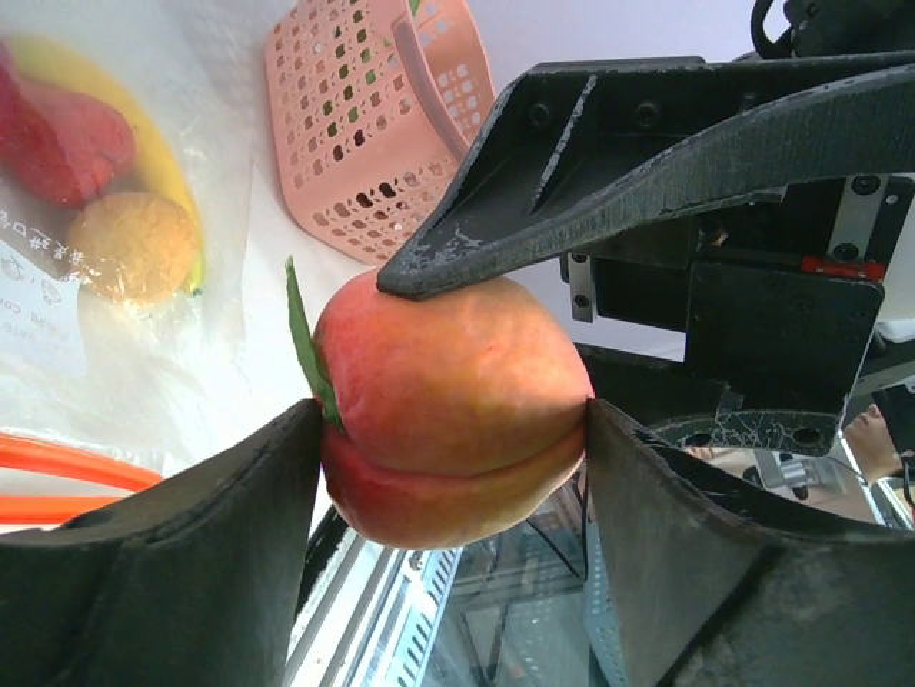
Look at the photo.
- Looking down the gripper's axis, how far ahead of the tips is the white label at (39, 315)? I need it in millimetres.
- 63 millimetres
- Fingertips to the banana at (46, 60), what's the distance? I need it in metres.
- 0.305 metres
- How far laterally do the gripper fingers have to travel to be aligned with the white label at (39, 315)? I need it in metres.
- left 0.159 metres
